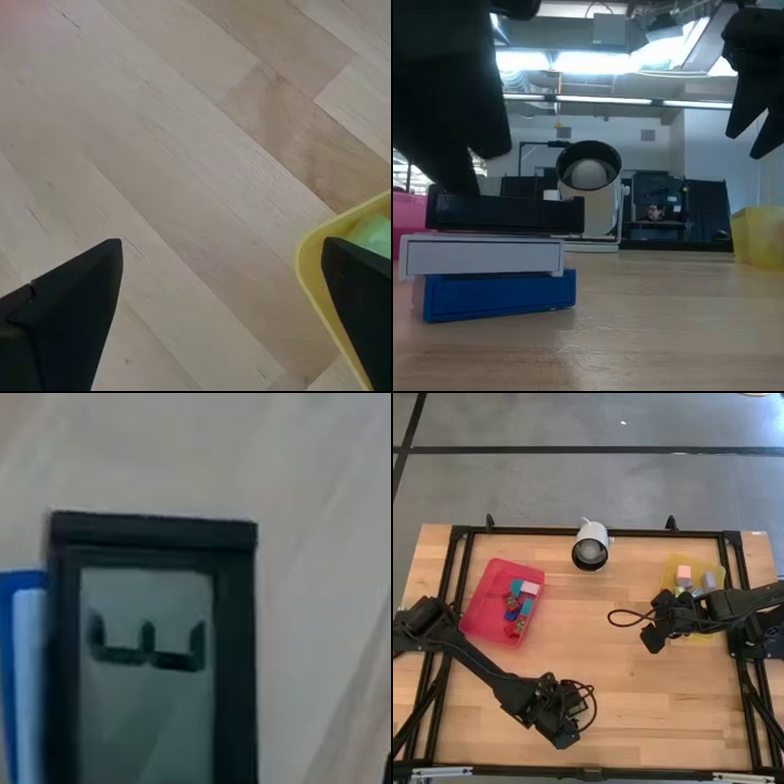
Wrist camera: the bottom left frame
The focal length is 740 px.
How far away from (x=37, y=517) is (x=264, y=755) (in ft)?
0.24

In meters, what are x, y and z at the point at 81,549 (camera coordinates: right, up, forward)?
(-0.019, 0.006, 0.120)

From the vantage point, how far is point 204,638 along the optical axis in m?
0.12

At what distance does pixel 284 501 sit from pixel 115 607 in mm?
75

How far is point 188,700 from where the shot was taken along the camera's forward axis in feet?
0.40

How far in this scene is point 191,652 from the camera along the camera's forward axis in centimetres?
12.3

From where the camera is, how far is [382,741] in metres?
0.18

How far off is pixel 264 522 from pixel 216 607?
0.197ft

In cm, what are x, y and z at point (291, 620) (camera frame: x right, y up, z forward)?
(2.2, -0.8, 17.8)

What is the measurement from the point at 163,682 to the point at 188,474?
7.1 centimetres

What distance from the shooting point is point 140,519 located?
12.4 centimetres

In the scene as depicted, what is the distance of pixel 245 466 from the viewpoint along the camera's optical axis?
18.2cm

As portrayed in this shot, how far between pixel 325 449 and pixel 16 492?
76 millimetres

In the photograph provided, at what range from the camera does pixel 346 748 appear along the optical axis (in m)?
0.17

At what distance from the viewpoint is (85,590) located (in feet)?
0.39

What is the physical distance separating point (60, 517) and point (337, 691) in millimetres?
87

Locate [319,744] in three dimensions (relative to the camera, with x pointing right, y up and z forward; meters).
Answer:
(0.028, -0.036, 0.174)

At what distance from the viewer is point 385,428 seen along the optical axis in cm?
19.5
